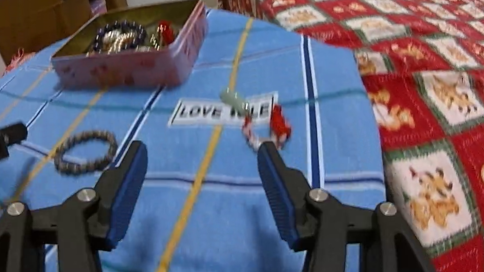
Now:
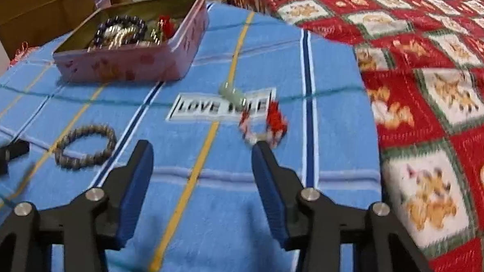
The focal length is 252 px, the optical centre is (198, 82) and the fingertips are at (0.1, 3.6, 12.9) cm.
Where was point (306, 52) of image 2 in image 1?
[307, 57]
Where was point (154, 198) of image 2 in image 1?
[158, 204]
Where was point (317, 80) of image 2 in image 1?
[319, 84]
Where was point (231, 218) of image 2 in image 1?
[237, 222]
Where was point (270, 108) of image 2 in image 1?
[273, 112]
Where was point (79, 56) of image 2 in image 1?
[77, 61]
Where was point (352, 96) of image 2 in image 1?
[354, 99]
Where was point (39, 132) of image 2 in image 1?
[37, 138]
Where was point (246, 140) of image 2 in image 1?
[250, 144]
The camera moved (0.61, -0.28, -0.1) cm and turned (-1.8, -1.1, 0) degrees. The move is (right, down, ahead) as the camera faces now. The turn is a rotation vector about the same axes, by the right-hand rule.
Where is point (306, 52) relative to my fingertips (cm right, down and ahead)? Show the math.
Same point in image 1: (307, 57)
Lens distortion: small
With the camera's turn undone = (307, 57) rotated by (1.8, 1.1, 0) degrees = (313, 49)
Shift in x = 313 − 306 = 7 px, too small to triangulate
Depth ≈ 22.7 cm
Right of the camera ≈ 10.5 cm
Down from the camera ≈ -3.0 cm
From the fingertips = (right, down, depth) − fingertips = (10.5, -3.0, 22.7) − (0.1, 3.6, 12.9) = (10.4, -6.6, 9.8) cm
Is that point where the fingertips would close? no
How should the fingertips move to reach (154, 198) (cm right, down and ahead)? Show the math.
Same point in image 1: (158, 204)
Lens distortion: too large to triangulate
Depth ≈ 15.8 cm
Right of the camera ≈ -3.0 cm
Down from the camera ≈ 8.0 cm
From the fingertips = (right, down, depth) − fingertips = (-3.0, 8.0, 15.8) − (0.1, 3.6, 12.9) = (-3.1, 4.4, 2.9) cm
Is that point where the fingertips would close? no
